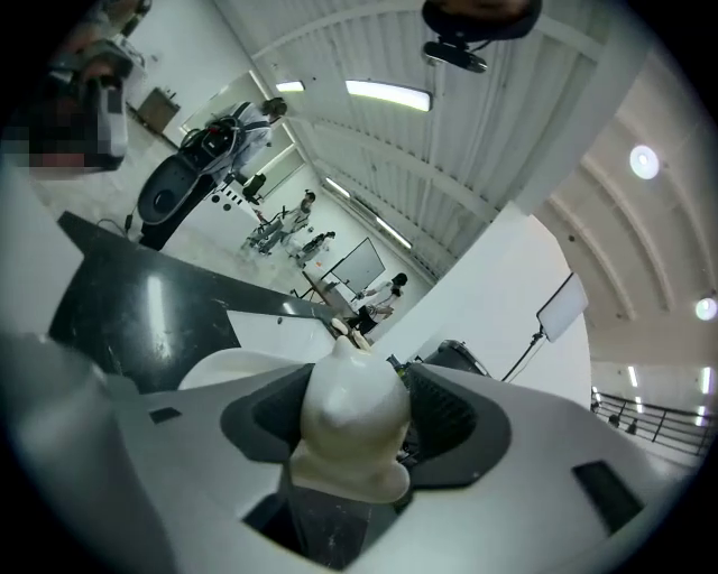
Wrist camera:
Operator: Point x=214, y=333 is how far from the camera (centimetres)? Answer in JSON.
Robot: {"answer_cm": 20.9}
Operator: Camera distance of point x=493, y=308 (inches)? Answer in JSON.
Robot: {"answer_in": 54.3}
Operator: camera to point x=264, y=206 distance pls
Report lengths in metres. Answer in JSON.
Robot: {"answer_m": 4.468}
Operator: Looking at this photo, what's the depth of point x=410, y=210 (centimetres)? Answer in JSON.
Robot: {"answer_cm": 358.3}
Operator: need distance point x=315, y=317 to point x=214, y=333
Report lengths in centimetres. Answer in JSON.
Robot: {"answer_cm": 43.0}
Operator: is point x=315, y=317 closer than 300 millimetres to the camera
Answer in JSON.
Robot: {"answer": false}
